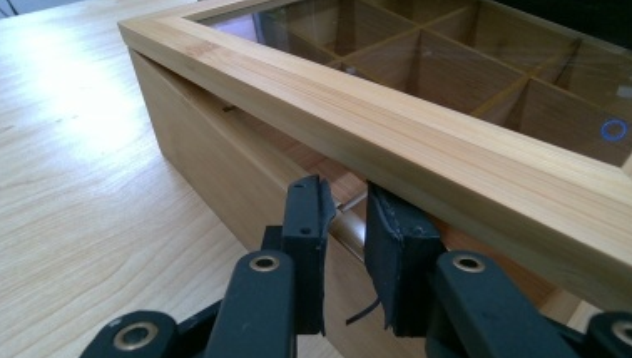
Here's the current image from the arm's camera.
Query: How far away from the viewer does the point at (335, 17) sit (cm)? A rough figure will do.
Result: 26
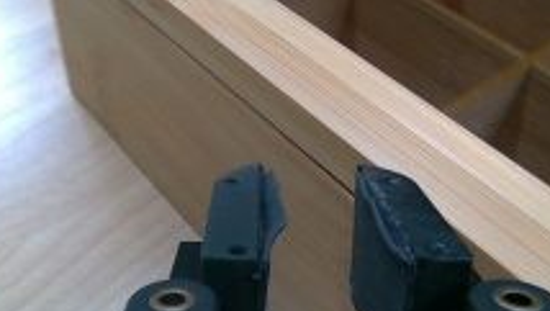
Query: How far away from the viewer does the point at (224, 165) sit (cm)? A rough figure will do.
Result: 16
